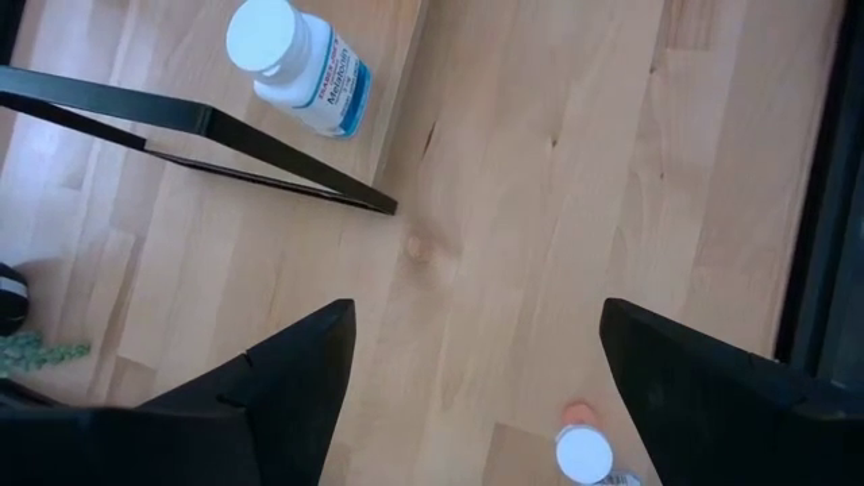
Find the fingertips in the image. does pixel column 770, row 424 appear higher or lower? Pixel column 770, row 424 is lower in the image.
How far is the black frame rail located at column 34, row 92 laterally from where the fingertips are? 17.1 cm left, approximately.
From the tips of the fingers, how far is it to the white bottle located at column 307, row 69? 17.7 cm.
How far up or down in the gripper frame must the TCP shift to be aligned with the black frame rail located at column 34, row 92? Shift 5.5 cm up.
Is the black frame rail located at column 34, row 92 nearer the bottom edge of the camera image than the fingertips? No.
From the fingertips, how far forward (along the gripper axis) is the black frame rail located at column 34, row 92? Around 8.6 cm to go.
